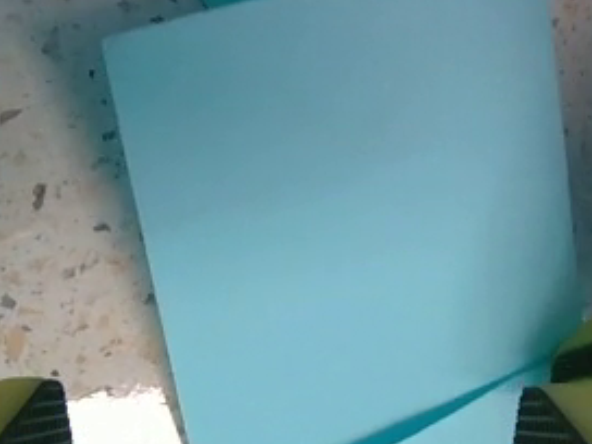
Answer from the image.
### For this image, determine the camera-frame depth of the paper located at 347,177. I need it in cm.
16.4cm.

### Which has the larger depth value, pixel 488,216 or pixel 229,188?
Pixel 488,216.

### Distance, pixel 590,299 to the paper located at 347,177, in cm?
10.7cm.

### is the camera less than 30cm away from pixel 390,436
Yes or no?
Yes.

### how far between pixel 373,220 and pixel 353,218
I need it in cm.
0.5cm.

